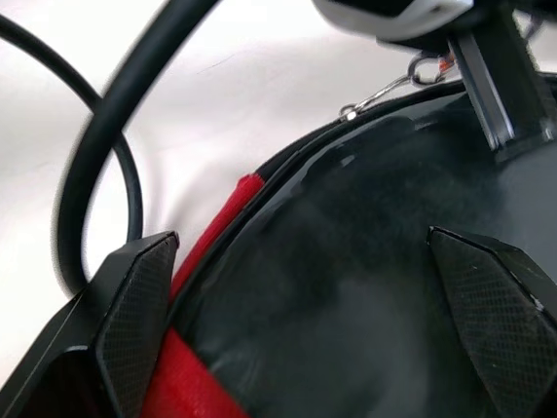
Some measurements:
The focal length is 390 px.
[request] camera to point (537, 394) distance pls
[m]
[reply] 0.065 m
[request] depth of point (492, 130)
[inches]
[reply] 4.5 in
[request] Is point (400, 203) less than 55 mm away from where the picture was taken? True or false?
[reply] False
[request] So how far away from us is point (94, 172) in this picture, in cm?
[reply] 7.0 cm
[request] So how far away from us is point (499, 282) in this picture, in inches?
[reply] 2.9 in
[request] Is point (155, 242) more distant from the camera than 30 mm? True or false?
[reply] True
